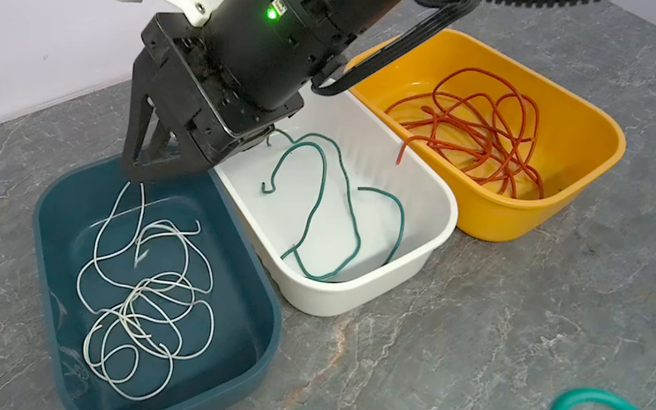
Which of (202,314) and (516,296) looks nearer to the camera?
(202,314)

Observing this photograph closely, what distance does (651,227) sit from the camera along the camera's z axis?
1.652 ft

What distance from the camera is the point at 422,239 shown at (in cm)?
42.6

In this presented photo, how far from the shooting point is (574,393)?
381 mm

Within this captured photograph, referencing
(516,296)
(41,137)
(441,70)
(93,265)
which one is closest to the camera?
(93,265)

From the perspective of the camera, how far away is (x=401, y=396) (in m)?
0.366

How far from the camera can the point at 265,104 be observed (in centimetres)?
23.7

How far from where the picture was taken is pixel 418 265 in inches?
15.80

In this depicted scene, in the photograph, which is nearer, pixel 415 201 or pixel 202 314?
pixel 202 314

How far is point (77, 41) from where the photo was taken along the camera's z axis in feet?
1.835

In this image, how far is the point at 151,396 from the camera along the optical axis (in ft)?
1.088

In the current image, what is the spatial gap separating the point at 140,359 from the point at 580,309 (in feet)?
1.213

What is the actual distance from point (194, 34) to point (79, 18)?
43.4cm

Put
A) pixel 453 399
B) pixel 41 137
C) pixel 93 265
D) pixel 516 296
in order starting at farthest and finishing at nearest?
pixel 41 137, pixel 516 296, pixel 93 265, pixel 453 399

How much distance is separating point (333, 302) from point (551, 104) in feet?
1.010

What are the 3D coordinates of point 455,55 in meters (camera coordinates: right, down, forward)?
(0.134, -0.156, 0.583)

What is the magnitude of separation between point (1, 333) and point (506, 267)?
0.457m

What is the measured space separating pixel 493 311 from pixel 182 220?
0.951ft

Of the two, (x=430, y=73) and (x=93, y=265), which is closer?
(x=93, y=265)

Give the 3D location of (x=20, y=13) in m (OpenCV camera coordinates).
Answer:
(-0.370, -0.218, 0.503)

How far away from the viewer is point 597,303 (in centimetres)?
44.1

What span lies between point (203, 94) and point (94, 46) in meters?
0.473

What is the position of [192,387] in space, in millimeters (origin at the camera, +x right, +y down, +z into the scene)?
(-108, 136, 341)
